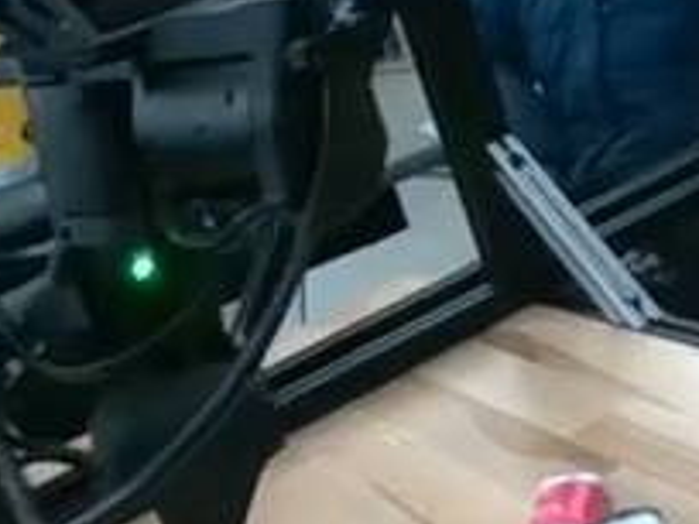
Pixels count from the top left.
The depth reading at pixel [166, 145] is 379 millimeters.
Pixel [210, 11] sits 362 millimeters from the camera.
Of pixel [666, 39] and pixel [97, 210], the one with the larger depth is pixel [666, 39].
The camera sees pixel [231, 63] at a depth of 359 millimeters.
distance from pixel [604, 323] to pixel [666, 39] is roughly 757 millimeters
